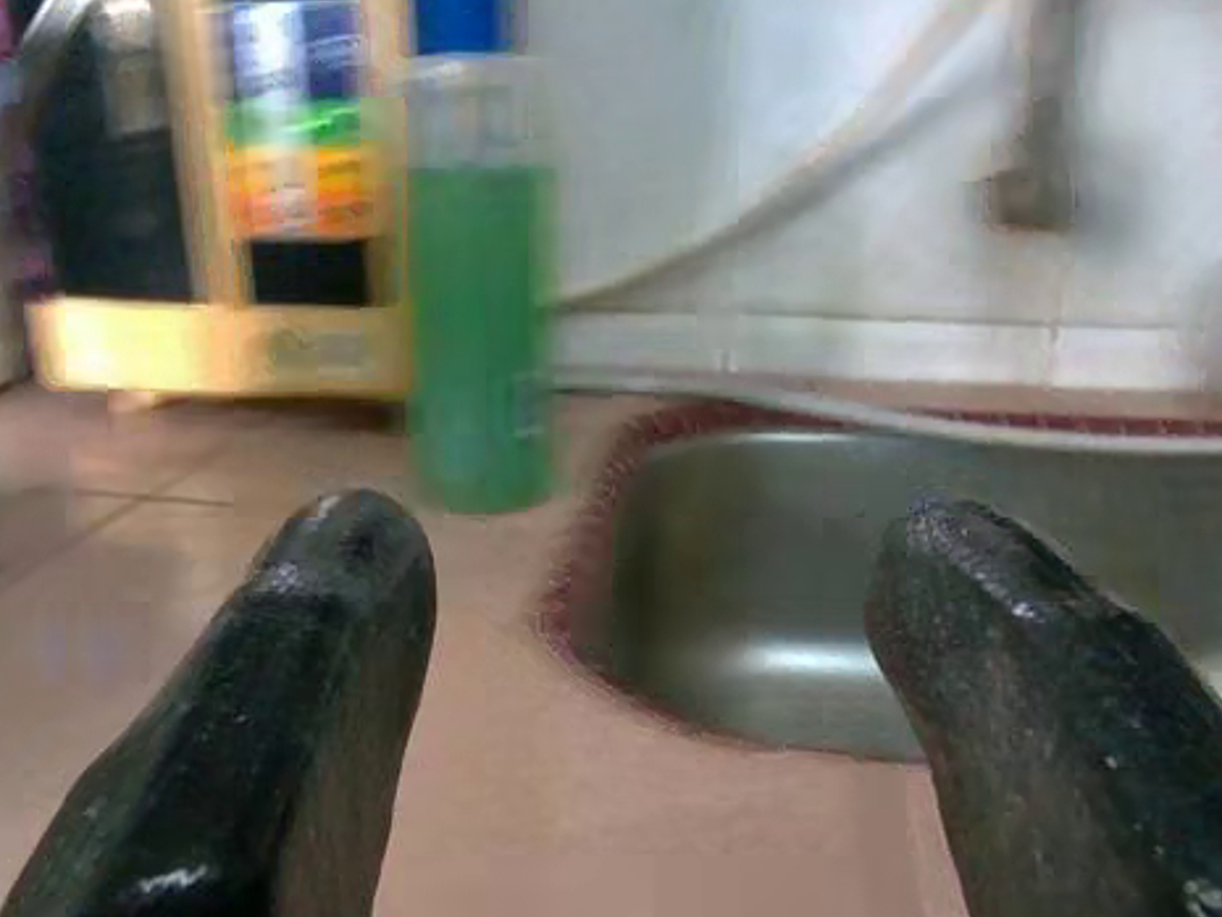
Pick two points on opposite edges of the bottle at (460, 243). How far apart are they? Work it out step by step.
Actual size ≈ 5.1 cm
Edges: (407, 244), (547, 242)
Apparent size = √((547 - 407)² + (244 - 242)²) = 140 px
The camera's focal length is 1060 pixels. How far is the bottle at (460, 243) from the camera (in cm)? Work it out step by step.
Distance from the camera = focal length · actual size / apparent size = 1060 · 5.1 / 140 = 38.6 cm
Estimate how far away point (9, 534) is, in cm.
39.6
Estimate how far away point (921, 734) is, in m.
0.096
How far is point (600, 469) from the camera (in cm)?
46.8
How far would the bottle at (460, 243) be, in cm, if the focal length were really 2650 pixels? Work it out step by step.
Distance from the camera = focal length · actual size / apparent size = 2650 · 5.1 / 140 = 96.5 cm
